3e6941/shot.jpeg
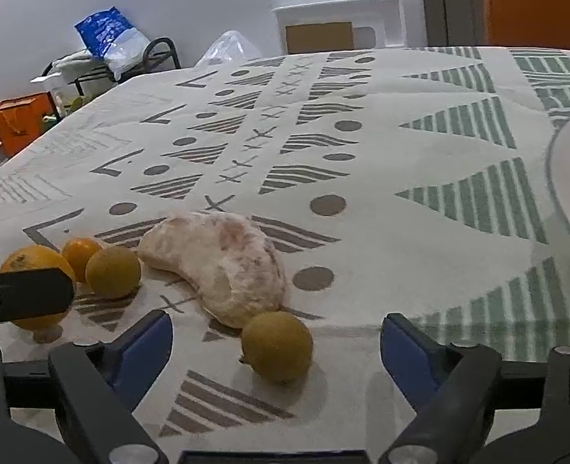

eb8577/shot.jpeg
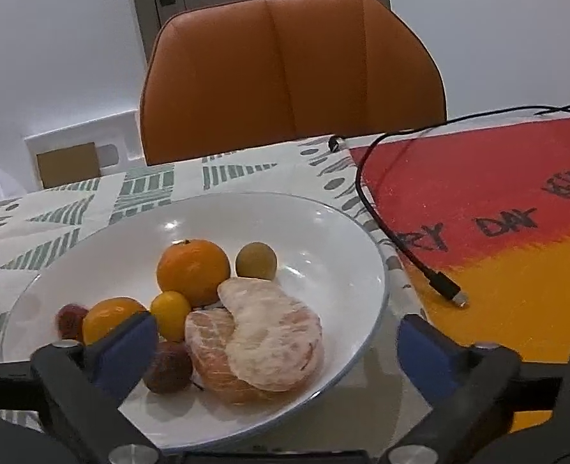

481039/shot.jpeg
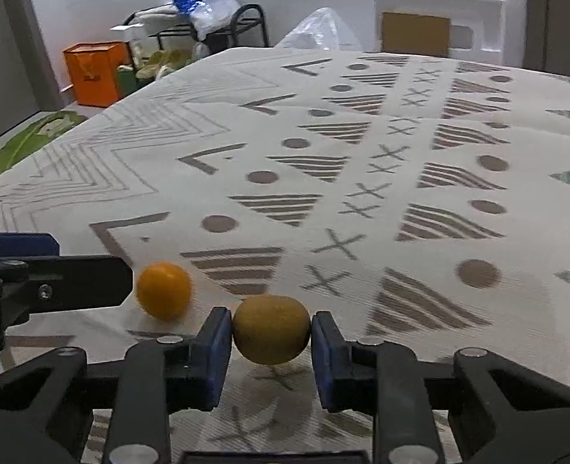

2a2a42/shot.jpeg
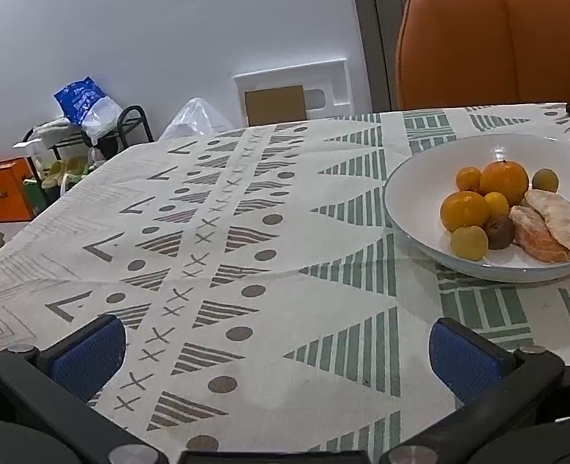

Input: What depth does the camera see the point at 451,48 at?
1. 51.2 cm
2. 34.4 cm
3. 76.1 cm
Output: 3
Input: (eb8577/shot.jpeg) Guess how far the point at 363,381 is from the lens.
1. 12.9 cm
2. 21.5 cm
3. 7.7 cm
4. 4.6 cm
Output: 2
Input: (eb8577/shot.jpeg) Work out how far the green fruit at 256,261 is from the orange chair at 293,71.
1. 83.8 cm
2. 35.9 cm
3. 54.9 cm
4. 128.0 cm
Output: 3
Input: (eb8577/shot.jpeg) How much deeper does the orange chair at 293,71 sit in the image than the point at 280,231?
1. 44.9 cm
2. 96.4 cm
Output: 1
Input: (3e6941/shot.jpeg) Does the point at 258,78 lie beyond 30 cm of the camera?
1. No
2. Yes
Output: 2
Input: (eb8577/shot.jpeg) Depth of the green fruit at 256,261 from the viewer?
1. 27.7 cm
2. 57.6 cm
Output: 1
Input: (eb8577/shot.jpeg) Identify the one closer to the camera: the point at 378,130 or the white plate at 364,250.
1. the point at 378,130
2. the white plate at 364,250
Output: 2
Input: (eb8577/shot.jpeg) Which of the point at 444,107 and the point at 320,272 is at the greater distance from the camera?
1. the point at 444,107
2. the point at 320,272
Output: 1
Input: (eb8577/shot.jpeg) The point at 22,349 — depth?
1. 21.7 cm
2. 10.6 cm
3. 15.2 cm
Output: 1
